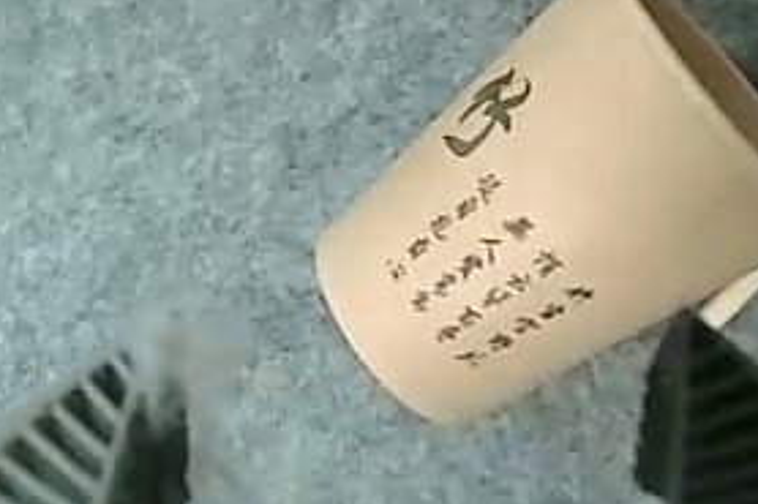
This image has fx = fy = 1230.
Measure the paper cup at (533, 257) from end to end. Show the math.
True span: about 10.5 cm
Edge pixels: (389, 388), (738, 74)
Span in the image = sqrt((738 - 389)^2 + (388 - 74)^2) = 469 px
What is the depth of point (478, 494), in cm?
28.4
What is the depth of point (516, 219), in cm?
23.1
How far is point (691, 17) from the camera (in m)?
0.290
